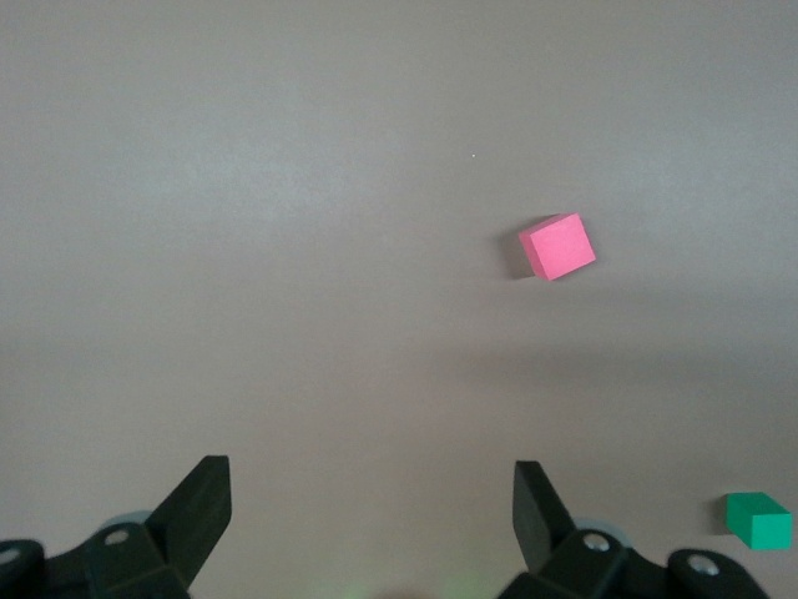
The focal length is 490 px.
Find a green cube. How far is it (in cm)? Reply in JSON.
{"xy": [759, 519], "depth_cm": 61.0}
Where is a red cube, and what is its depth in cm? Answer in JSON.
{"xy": [556, 246], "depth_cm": 55.5}
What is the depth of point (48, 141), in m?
0.601
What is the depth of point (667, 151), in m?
0.588
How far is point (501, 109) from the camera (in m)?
0.584
